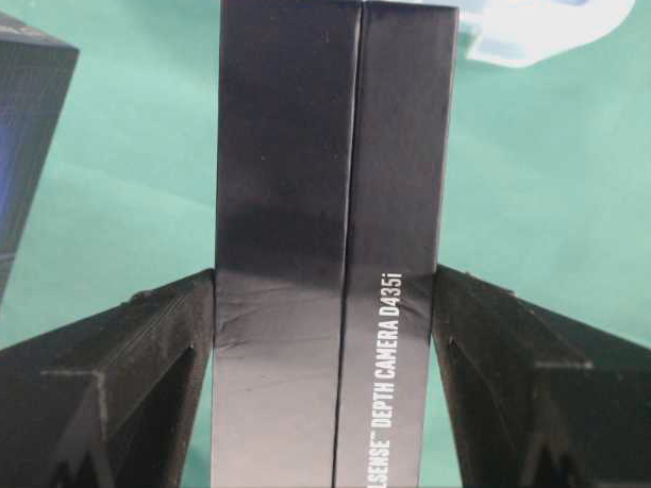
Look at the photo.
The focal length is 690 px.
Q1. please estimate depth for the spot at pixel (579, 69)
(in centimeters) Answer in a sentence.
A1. Seen from the camera, the spot at pixel (579, 69) lies at a depth of 42.5 cm.

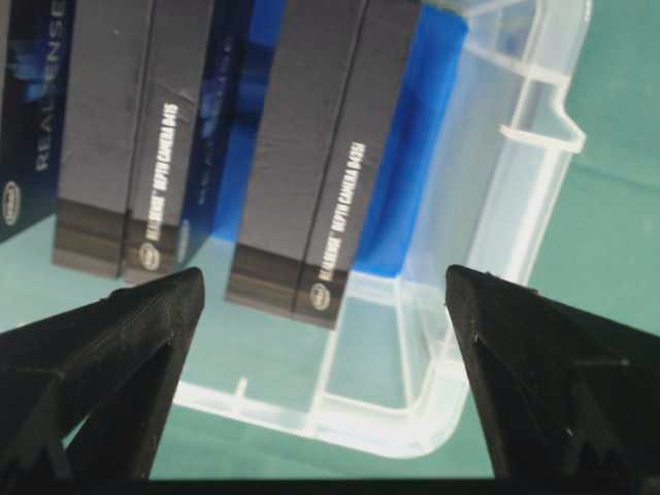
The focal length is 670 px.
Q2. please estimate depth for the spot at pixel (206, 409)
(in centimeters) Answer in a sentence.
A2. Seen from the camera, the spot at pixel (206, 409) lies at a depth of 26.2 cm.

